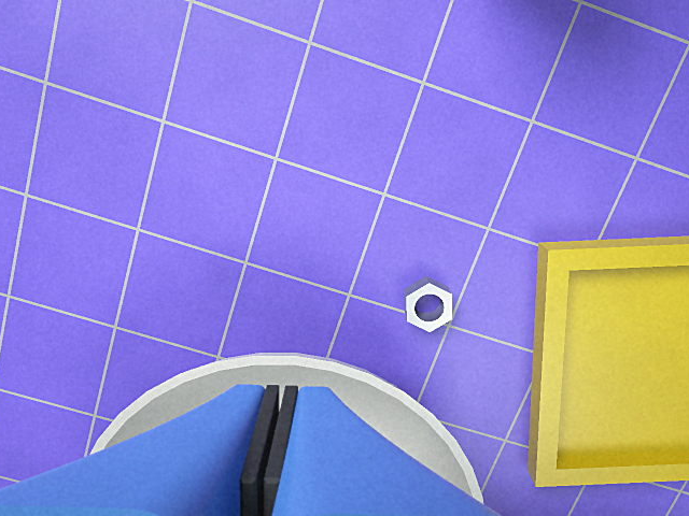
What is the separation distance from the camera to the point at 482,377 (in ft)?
0.703

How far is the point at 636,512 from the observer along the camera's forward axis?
0.231 m

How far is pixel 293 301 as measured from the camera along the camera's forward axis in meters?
0.206

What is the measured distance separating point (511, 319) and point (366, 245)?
0.061m

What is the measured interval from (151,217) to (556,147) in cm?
14.1

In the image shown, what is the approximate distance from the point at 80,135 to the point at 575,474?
0.711ft

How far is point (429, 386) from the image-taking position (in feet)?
0.707

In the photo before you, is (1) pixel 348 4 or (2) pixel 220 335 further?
(2) pixel 220 335

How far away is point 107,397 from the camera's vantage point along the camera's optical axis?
218 mm

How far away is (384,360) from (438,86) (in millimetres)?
100

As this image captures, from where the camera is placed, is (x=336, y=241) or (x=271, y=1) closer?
(x=271, y=1)

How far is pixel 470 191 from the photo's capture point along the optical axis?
19.4cm

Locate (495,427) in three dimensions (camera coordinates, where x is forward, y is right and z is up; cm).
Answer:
(22.0, 5.9, -6.7)

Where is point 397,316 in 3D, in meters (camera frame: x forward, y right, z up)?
(0.208, 0.020, -0.022)

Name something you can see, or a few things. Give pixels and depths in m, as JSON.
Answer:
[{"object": "tray", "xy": [665, 356], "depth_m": 0.208}, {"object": "nut", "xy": [433, 316], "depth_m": 0.202}]

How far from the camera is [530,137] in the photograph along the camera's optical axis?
0.189 meters

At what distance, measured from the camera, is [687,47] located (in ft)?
0.592
